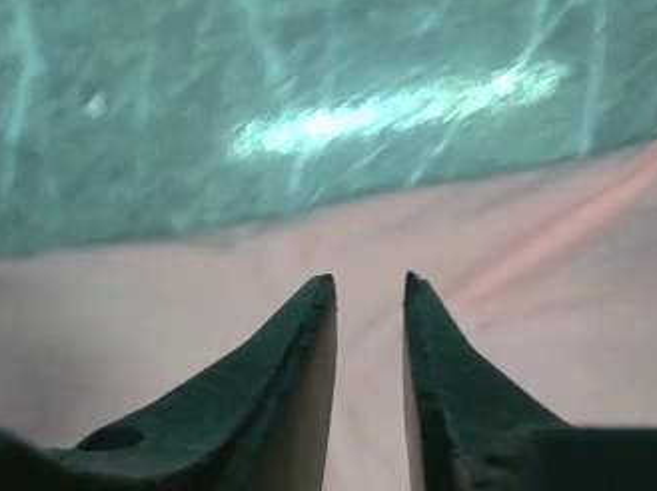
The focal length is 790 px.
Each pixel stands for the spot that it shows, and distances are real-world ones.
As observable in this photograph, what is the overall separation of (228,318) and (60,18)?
0.502 feet

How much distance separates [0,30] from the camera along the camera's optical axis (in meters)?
0.37

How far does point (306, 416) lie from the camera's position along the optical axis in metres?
0.13

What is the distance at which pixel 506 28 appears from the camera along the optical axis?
0.26 metres

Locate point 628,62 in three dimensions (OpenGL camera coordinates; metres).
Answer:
(0.096, 0.059, -0.242)

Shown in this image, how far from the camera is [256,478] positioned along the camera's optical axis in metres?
0.09

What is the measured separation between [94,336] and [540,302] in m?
0.21

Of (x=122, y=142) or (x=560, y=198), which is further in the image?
(x=122, y=142)

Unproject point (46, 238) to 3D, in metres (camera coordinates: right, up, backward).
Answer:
(-0.130, 0.004, -0.376)

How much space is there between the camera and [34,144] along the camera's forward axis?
0.37 meters

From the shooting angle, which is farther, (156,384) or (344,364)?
(156,384)

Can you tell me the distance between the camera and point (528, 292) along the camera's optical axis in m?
0.27

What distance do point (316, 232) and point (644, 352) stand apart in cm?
12.2

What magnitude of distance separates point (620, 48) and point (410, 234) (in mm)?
94

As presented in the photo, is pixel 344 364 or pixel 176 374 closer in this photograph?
pixel 344 364

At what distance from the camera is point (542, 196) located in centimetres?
25.4

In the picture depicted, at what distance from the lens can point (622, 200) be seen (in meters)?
0.24

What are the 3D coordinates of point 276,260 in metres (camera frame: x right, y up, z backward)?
(-0.019, -0.005, -0.303)

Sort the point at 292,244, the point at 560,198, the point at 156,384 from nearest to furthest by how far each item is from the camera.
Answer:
the point at 560,198 → the point at 292,244 → the point at 156,384

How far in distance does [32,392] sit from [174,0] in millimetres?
203

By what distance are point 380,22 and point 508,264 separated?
9.8cm

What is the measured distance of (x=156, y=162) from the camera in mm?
338

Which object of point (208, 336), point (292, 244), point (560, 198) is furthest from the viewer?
point (208, 336)
